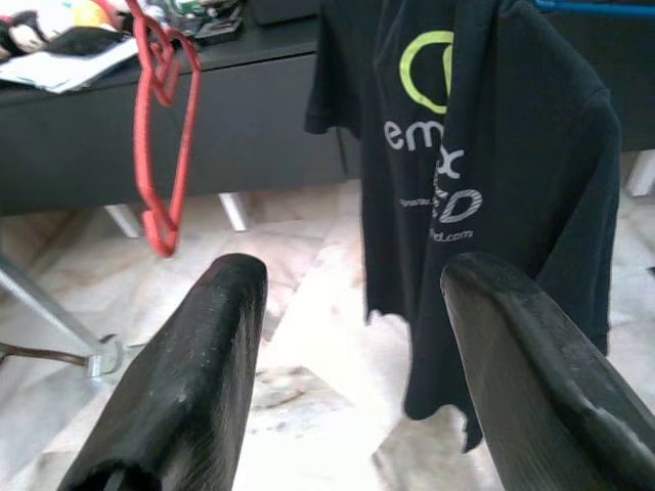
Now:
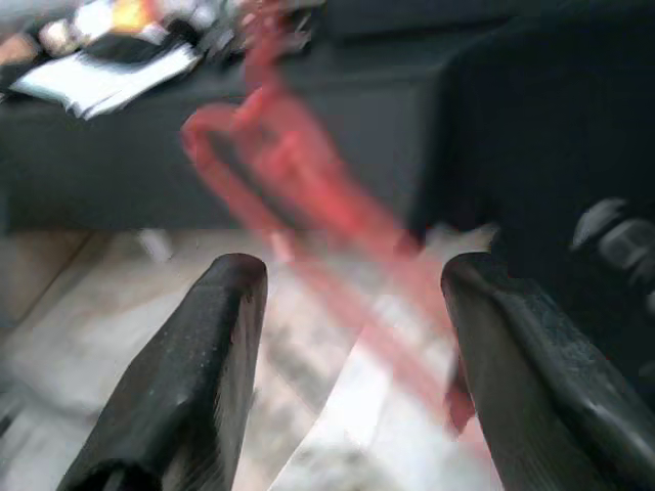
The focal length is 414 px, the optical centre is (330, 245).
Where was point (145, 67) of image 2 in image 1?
[99, 56]
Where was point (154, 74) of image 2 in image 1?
[108, 61]
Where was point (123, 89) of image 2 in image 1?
[83, 72]
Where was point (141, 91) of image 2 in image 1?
[98, 76]
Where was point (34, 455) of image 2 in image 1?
[24, 398]
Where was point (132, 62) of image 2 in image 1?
[87, 54]
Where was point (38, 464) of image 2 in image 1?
[28, 404]
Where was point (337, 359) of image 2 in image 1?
[284, 301]
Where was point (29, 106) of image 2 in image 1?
[1, 95]
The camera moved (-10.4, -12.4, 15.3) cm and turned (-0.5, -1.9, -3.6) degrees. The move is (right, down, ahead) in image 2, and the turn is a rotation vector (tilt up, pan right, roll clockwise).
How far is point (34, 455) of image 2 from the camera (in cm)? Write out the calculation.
Match in image 1: (24, 398)
Lens distortion: small
With the camera's turn undone = (24, 398) rotated by (0.5, 1.9, 3.6) degrees = (37, 372)
Shift in y = 372 - 455 = -83 px
Pixels from centre = 372 - 245 = 127 px
Depth = (focal length * move down - pixels from centre * move ahead) / shift = (414 * (-12.4) - 127 * 15.3) / (-83) = (-5133.6 - 1943.1) / (-83) = -7076.7 / (-83) = 85.3 cm
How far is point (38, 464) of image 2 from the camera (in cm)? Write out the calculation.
Match in image 1: (28, 404)
Lens distortion: small
With the camera's turn undone = (28, 404) rotated by (0.5, 1.9, 3.6) degrees = (40, 378)
Shift in y = 378 - 464 = -86 px
Pixels from centre = 378 - 245 = 133 px
Depth = (focal length * move down - pixels from centre * move ahead) / shift = (414 * (-12.4) - 133 * 15.3) / (-86) = (-5133.6 - 2034.9) / (-86) = -7168.5 / (-86) = 83.4 cm
